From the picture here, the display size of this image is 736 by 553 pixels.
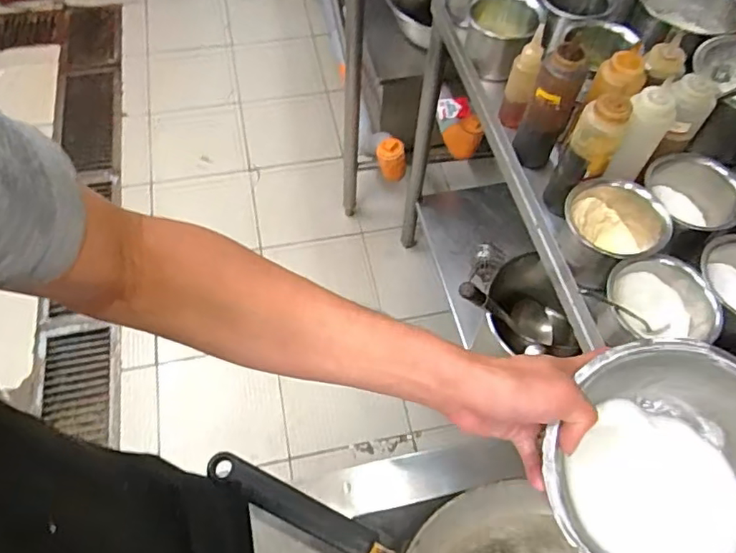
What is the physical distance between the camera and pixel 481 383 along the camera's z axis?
35.9 cm

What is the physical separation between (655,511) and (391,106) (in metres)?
1.35

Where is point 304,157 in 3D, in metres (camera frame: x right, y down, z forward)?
(-0.185, -0.349, 1.645)

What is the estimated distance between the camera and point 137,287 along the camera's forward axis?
33.4 cm

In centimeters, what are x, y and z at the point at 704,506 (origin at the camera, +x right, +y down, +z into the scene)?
(23.4, 16.0, 39.1)

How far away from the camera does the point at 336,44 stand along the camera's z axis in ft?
6.06

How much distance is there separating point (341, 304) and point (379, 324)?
28mm

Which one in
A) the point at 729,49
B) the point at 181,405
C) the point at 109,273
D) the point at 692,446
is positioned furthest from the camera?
the point at 181,405

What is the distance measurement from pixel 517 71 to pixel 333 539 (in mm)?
618

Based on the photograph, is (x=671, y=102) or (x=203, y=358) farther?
(x=203, y=358)

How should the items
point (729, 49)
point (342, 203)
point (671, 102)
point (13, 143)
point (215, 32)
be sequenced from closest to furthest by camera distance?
point (13, 143) < point (671, 102) < point (729, 49) < point (342, 203) < point (215, 32)

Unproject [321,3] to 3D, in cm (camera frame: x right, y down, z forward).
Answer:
(-16.0, -94.7, 195.3)

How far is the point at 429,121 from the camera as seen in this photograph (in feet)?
5.12

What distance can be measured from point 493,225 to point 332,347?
3.454ft

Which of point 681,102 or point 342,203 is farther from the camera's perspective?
point 342,203

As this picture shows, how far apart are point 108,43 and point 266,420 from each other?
4.534 ft

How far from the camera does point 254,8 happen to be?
2.01 m

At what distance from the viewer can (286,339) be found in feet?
1.16

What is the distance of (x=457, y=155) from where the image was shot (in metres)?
1.43

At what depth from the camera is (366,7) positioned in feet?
5.67

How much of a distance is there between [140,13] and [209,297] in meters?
1.95

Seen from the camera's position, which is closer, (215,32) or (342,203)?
(342,203)

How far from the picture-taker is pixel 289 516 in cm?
48.6
